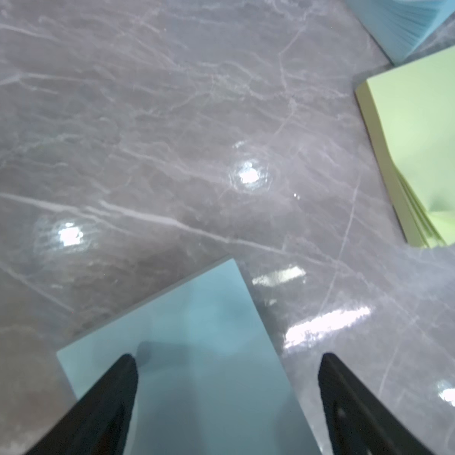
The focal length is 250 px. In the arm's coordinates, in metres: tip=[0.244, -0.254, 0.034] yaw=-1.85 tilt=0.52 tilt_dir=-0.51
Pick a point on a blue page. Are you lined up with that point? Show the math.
Blue page: at (198, 323)
Spot straight below the gripper: (227, 356)
Gap right in the picture ≈ -0.012 m
Gap up in the picture ≈ 0.013 m
Picture right, in the arm's axes = (cos(yaw), sin(yaw)) = (cos(-1.85), sin(-1.85)) = (-0.276, -0.961)
Picture up, in the arm's axes = (-sin(yaw), cos(yaw)) = (0.961, -0.276)
Move = gap right · picture right + gap up · picture up = -0.012 · (-0.276, -0.961) + 0.013 · (0.961, -0.276) = (0.016, 0.008) m
Target = tip + move = (0.244, -0.254) + (0.016, 0.008) = (0.260, -0.246) m
Length of the move = √(0.016² + 0.008²) = 0.018 m
Lined up (within 0.02 m)? 0.018 < 0.02, so yes
